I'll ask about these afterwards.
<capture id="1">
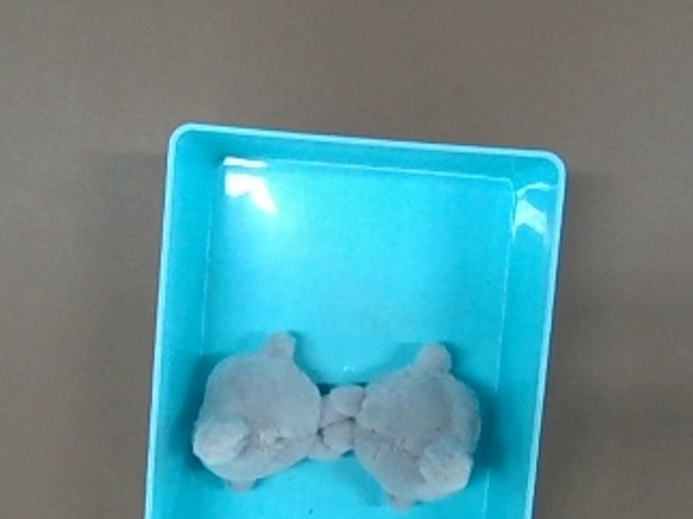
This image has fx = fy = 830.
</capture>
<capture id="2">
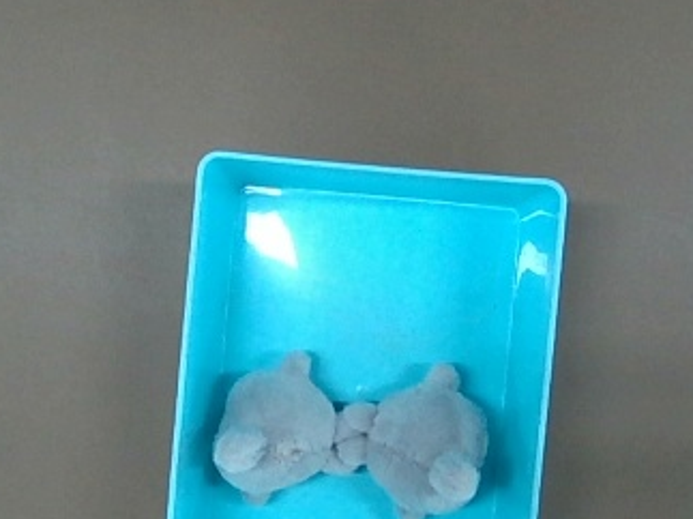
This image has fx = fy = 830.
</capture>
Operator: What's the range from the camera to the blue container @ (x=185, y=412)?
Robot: About 554 mm.
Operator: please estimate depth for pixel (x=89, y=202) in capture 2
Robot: About 649 mm.
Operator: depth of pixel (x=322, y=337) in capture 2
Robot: About 643 mm.
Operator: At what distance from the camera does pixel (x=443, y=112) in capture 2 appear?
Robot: About 646 mm.
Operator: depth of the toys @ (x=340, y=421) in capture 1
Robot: About 579 mm.
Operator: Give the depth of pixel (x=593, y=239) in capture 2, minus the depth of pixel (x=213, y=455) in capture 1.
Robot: 124 mm.
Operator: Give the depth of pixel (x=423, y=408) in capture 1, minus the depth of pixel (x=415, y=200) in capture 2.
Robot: -95 mm.
